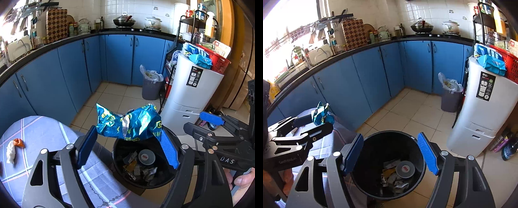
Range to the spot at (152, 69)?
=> About 1209 mm from the camera.
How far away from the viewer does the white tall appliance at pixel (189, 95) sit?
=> Depth: 573 mm.
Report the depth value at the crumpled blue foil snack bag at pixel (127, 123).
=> About 101 mm.
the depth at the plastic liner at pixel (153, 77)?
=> I'd say 1082 mm.
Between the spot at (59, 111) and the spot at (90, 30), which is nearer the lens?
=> Pretty sure it's the spot at (59, 111).
